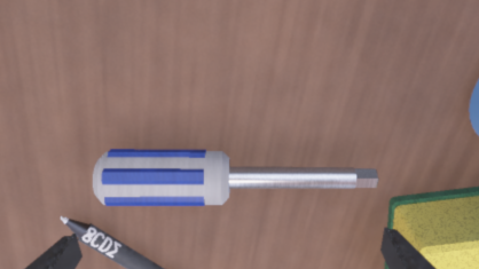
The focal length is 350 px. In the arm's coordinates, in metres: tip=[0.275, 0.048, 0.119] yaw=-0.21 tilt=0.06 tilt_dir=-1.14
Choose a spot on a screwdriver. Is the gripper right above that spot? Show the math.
Screwdriver: pixel (204, 177)
Going straight down, the gripper lands at: (232, 184)
Offset right in the picture ≈ -0.011 m
Offset up in the picture ≈ 0.008 m
Picture right, in the arm's axes = (cos(yaw), sin(yaw)) = (cos(-0.21), sin(-0.21)) = (0.978, -0.208)
Picture up, in the arm's axes = (-sin(yaw), cos(yaw)) = (0.208, 0.978)
Move = offset right · picture right + offset up · picture up = -0.011 · (0.978, -0.208) + 0.008 · (0.208, 0.978) = (-0.009, 0.010) m
Target = tip + move = (0.275, 0.048) + (-0.009, 0.010) = (0.266, 0.058) m
Distance to move = √((-0.009)² + 0.010²) = 0.013 m
Lined up (within 0.02 m)? 0.013 < 0.02, so yes
